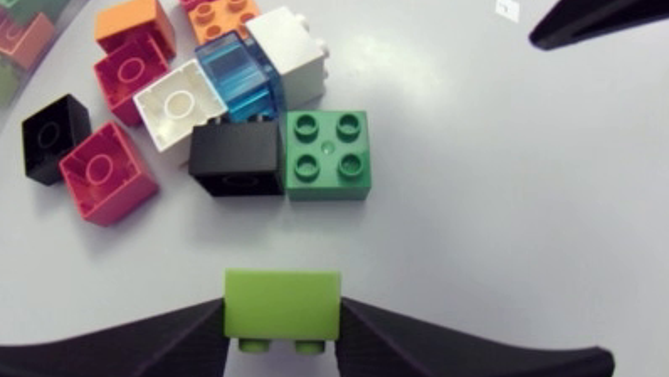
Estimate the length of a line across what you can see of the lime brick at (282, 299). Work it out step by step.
Physical size ≈ 1.9 cm
Edge pixels: (282, 271), (282, 339)
Size in the image = 339 − 271 = 68 px
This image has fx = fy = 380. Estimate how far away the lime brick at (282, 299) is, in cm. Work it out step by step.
Depth = focal length × physical size ÷ size in the image = 380 × 1.9 ÷ 68 = 10.6 cm
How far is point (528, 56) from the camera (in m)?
0.163
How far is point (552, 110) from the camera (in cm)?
15.5
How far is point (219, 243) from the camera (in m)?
0.156
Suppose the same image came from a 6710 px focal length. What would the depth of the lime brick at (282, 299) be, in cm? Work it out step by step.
Depth = focal length × physical size ÷ size in the image = 6710 × 1.9 ÷ 68 = 187.5 cm
